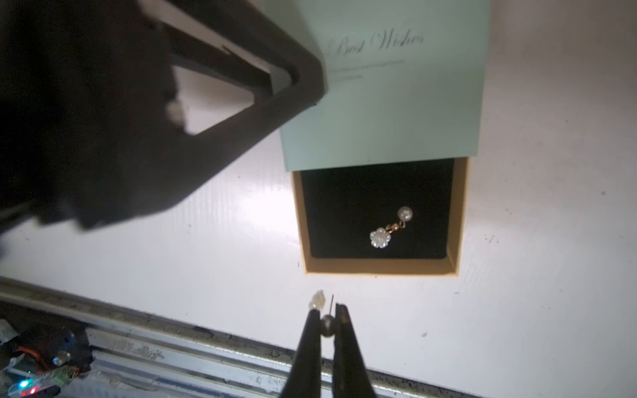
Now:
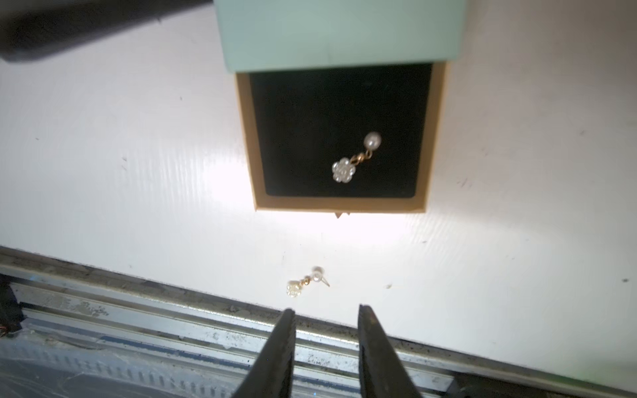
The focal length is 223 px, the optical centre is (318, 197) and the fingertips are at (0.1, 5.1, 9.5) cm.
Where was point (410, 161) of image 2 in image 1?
[441, 228]
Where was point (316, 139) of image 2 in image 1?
[355, 213]
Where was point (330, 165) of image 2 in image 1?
[368, 234]
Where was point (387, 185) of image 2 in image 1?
[420, 248]
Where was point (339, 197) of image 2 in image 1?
[377, 258]
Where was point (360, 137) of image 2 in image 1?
[394, 210]
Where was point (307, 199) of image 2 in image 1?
[348, 261]
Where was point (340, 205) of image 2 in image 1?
[378, 268]
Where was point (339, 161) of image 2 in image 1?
[376, 230]
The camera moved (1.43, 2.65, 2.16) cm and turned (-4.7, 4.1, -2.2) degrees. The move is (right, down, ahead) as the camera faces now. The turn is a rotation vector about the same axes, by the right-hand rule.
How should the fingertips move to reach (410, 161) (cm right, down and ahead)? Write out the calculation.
In image 1: (441, 228)
Lens distortion: small, but non-square pixels can throw off triangulation
Depth ~ 11.8 cm
Right of the camera = (x - centre x) * depth / focal length = (410 - 318) * 11.8 / 223 = 4.9 cm
Down from the camera = (y - centre y) * depth / focal length = (161 - 197) * 11.8 / 223 = -1.9 cm
From the fingertips = (right, down, depth) - fingertips = (4.9, -1.9, 11.8) - (0.1, 5.1, 9.5) = (4.8, -7.0, 2.3) cm
Between the fingers? no
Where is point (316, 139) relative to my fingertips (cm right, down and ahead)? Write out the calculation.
In image 1: (355, 213)
Lens distortion: small, but non-square pixels can throw off triangulation
Depth ~ 12.1 cm
Right of the camera ~ -0.2 cm
Down from the camera ~ -2.9 cm
From the fingertips = (right, down, depth) - fingertips = (-0.2, -2.9, 12.1) - (0.1, 5.1, 9.5) = (-0.3, -8.0, 2.6) cm
Between the fingers? no
